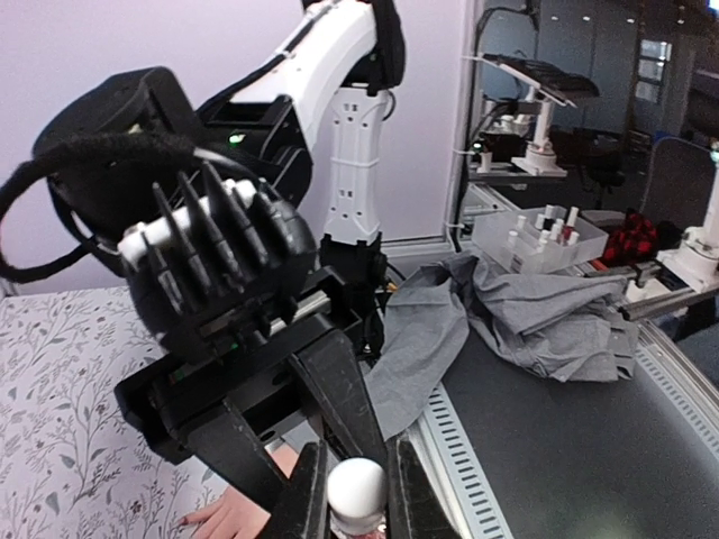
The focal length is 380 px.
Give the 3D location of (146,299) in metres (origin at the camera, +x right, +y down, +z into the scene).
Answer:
(-0.034, 0.006, 0.055)

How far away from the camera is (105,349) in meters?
0.504

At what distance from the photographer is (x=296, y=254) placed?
0.066m

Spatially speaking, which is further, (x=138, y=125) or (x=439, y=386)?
(x=439, y=386)

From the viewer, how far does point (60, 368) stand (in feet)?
1.499

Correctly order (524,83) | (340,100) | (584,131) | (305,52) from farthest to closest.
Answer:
(584,131) → (524,83) → (340,100) → (305,52)

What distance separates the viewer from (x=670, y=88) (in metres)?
3.160

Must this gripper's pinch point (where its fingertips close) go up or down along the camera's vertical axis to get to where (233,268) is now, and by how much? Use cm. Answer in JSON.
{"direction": "up", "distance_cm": 5.1}

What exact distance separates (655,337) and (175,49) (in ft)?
3.143

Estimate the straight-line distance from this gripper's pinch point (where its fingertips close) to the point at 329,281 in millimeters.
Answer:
74

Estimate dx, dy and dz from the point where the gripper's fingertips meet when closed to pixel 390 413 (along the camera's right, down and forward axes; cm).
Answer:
(3.7, 10.9, 29.6)

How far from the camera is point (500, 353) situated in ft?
1.662

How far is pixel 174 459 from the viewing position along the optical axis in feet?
0.404

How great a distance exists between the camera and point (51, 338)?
509 millimetres

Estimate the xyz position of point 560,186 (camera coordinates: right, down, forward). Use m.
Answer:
(0.708, -0.268, 1.185)

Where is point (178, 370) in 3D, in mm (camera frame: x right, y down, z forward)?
(-63, 37, 122)

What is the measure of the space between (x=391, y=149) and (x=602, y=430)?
57.8 centimetres

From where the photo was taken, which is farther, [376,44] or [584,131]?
[584,131]

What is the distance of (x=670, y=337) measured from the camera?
0.526 m

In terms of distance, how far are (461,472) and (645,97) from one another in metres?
5.043

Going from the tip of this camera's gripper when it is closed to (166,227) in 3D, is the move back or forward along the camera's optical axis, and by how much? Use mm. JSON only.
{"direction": "back", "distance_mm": 35}

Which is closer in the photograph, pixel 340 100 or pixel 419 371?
pixel 340 100

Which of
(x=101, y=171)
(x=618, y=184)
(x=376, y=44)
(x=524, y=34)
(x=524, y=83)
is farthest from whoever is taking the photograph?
(x=524, y=34)

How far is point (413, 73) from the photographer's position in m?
0.621

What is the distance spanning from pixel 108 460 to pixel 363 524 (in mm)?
439

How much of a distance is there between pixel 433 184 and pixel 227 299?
0.722 metres

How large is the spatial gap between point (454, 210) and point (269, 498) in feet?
2.392
